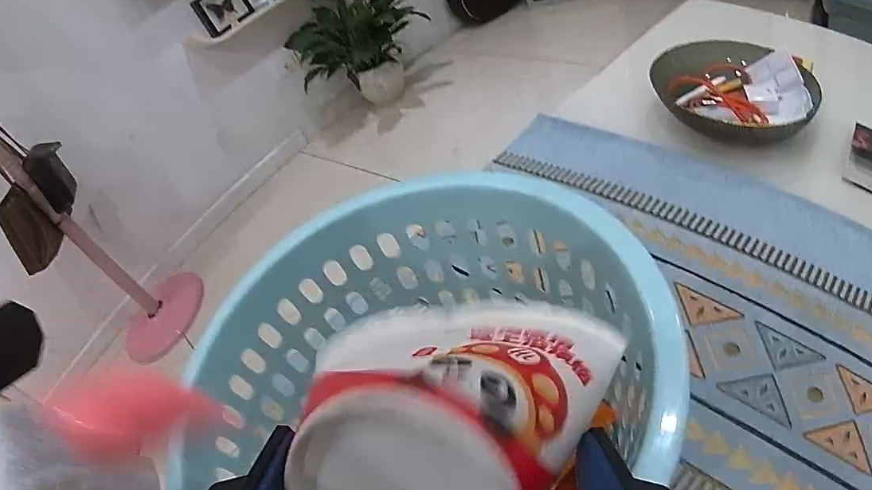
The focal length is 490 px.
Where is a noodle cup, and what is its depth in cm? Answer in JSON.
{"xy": [444, 437], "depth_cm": 9.2}
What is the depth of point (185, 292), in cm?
149.9
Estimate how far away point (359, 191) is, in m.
1.500
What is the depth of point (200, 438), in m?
0.252
